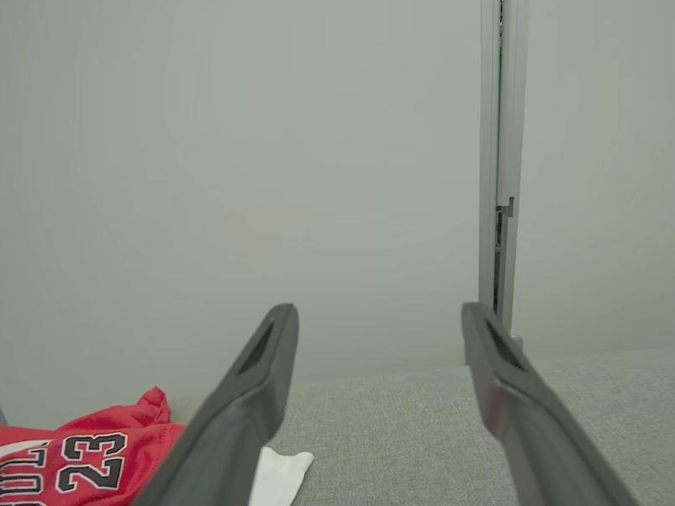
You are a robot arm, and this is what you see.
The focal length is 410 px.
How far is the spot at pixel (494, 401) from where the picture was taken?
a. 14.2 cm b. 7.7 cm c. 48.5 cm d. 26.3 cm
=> b
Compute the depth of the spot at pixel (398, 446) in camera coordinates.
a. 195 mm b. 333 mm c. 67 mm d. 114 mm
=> b
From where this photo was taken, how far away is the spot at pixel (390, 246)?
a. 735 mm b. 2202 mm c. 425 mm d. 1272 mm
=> a
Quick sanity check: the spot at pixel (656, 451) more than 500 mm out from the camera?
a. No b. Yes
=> a
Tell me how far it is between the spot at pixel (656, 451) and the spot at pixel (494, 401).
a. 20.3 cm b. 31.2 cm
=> b
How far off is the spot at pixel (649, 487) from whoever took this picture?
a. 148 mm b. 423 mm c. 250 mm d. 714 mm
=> c
